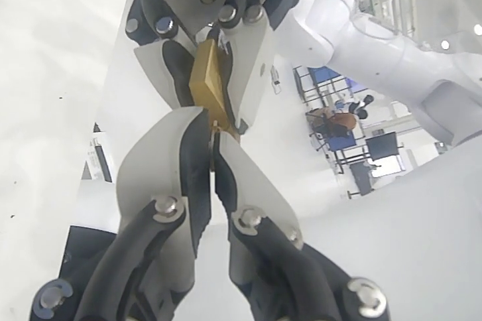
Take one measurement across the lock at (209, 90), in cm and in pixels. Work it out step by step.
Actual size ≈ 1.4 cm
Opposite edges: (191, 94), (224, 87)
Size in pixels = √((224 - 191)² + (94 - 87)²) = 34 px
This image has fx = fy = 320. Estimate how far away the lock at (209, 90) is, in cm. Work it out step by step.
Depth = focal length · actual size / size in pixels = 320 · 1.4 / 34 = 13.2 cm
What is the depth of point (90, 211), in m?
0.684
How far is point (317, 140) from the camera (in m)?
5.615
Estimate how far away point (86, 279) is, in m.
0.078
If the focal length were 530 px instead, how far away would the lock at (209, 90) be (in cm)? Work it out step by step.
Depth = focal length · actual size / size in pixels = 530 · 1.4 / 34 = 21.8 cm
